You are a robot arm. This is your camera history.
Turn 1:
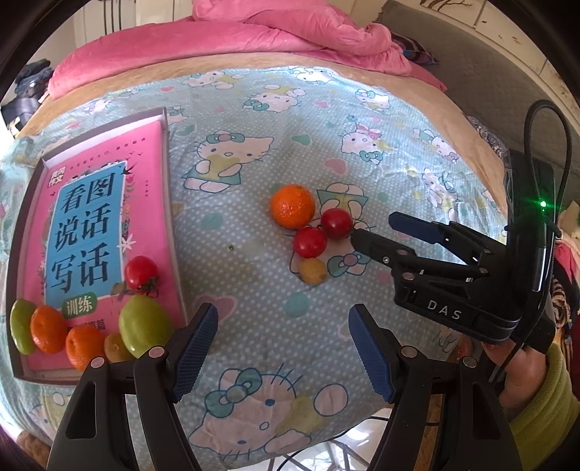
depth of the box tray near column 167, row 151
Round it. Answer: around 21 centimeters
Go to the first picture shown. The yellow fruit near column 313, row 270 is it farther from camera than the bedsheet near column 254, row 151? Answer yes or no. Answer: no
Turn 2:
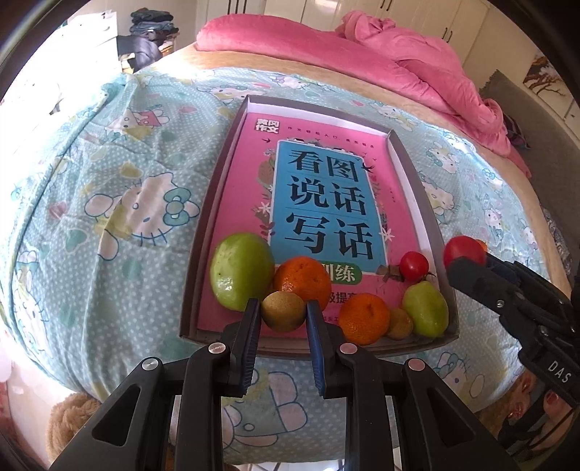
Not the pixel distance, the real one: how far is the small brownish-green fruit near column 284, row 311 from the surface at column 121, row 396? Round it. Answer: around 8 centimeters
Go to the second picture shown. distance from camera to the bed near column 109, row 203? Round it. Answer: around 17 centimeters
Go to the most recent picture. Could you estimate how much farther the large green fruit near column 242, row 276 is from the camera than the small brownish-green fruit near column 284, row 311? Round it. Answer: around 2 centimeters
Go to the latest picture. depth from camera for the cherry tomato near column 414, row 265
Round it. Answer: around 18 centimeters
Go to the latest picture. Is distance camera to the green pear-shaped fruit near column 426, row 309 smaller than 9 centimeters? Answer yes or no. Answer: no
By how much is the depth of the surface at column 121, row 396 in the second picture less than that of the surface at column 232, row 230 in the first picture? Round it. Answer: 16 centimeters
